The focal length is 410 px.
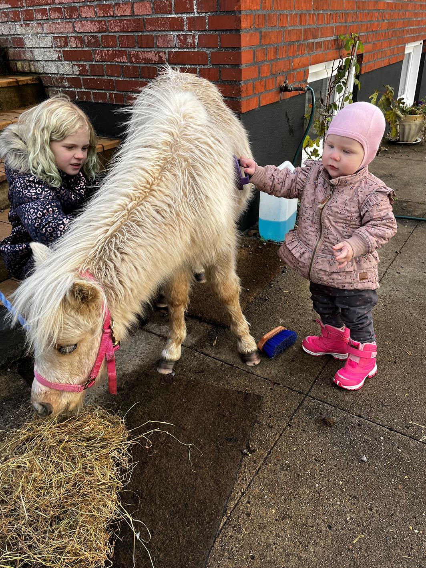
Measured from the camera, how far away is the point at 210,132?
2.28m

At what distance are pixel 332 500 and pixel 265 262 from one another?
234 cm

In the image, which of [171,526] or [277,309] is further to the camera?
[277,309]

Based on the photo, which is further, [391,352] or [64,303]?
[391,352]

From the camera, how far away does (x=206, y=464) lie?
82.8 inches

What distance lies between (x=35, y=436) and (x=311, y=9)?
4.68 meters

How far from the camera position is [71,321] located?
1.59 metres

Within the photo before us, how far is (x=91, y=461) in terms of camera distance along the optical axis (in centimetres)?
196

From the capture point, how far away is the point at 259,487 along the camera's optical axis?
1.99 metres

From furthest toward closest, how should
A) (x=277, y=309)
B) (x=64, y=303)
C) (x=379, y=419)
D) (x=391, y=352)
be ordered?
1. (x=277, y=309)
2. (x=391, y=352)
3. (x=379, y=419)
4. (x=64, y=303)

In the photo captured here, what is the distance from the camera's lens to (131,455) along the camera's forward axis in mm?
2147

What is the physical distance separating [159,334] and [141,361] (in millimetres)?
340

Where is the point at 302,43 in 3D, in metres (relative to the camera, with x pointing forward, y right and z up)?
(4.29, 0.95, 2.54)

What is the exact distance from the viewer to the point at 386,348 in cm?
283

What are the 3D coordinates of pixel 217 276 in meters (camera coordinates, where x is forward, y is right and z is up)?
(2.62, 0.03, 0.05)

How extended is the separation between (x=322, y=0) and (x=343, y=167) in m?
3.44

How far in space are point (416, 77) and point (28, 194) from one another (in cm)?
1060

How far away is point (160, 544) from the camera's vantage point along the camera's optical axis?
178cm

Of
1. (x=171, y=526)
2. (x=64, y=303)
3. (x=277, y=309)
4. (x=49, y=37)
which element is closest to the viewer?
(x=64, y=303)

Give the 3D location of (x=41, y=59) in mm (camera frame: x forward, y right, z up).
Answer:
(4447, -1888, 2478)

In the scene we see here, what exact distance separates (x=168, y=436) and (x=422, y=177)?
5480mm

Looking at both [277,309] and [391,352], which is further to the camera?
[277,309]

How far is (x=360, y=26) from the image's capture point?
5660 millimetres
